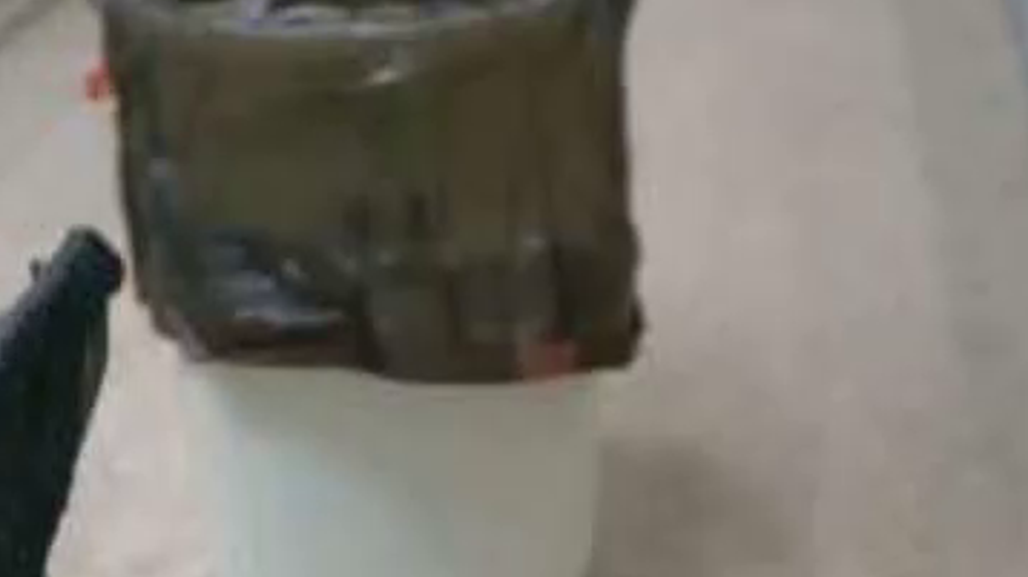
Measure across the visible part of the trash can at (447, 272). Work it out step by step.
Physical size ≈ 21.3 cm
Opposite edges: (152, 316), (635, 245)
Apparent size = √((635 - 152)² + (316 - 245)²) = 488 px
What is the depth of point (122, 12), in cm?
57.3
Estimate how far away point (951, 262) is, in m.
1.015
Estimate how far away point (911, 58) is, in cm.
136.0
